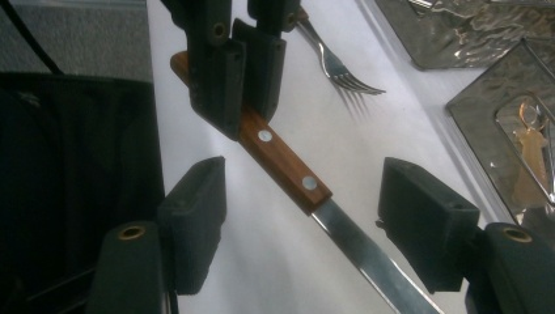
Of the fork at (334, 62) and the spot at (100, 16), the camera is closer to the fork at (334, 62).
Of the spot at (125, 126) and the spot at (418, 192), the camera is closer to the spot at (418, 192).
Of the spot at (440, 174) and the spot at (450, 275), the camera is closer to the spot at (450, 275).
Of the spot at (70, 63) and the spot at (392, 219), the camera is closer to the spot at (392, 219).
